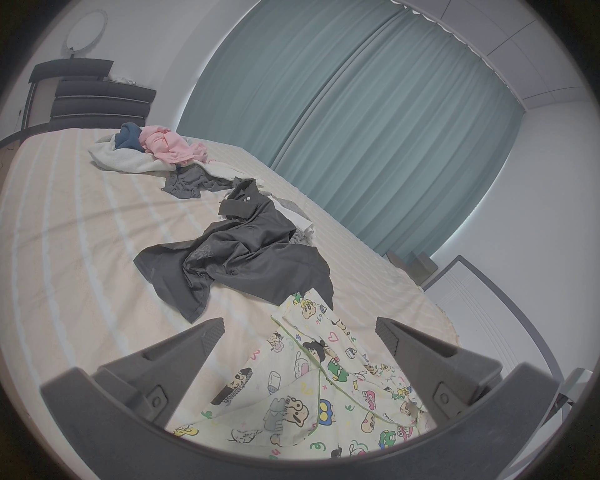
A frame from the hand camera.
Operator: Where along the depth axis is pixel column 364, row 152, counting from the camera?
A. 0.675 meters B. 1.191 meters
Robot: B
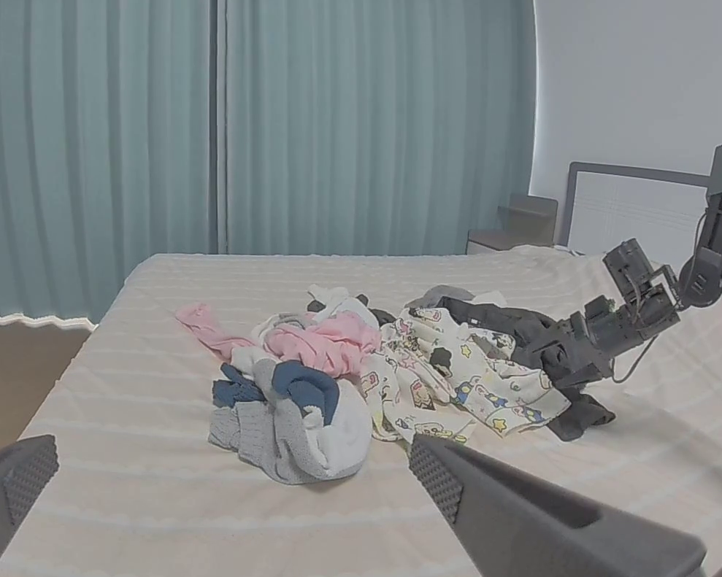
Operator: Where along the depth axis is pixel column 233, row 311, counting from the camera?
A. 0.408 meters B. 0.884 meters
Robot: B
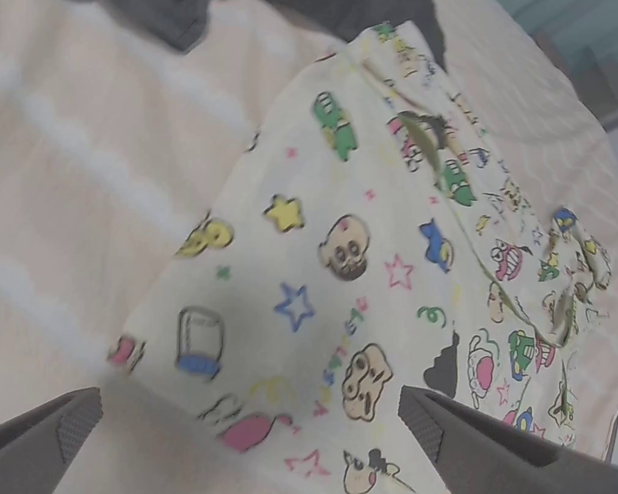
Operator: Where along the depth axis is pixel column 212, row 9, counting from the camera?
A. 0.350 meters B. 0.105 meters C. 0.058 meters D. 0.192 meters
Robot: D
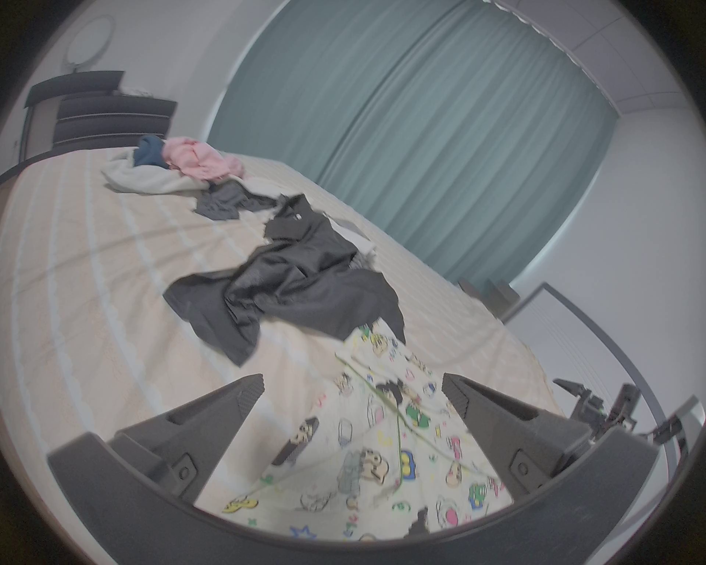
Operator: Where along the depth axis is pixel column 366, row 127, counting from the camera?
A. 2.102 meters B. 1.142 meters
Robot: B
